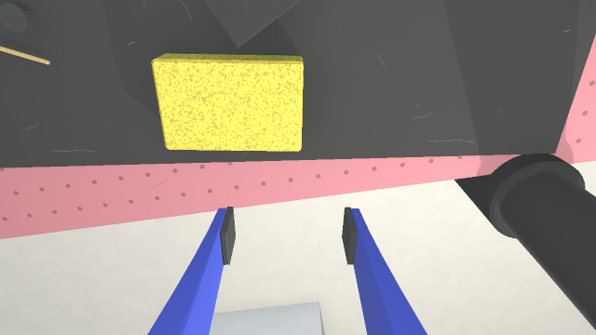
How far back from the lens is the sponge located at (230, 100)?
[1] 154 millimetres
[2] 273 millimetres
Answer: 2
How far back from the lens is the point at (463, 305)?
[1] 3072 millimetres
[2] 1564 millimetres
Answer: 2
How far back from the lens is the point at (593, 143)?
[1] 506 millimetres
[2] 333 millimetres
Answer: 2
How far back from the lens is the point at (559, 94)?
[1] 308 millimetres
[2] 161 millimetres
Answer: 1
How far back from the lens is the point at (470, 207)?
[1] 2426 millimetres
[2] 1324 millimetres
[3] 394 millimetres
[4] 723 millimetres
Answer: 2
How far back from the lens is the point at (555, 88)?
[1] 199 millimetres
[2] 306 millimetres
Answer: 2
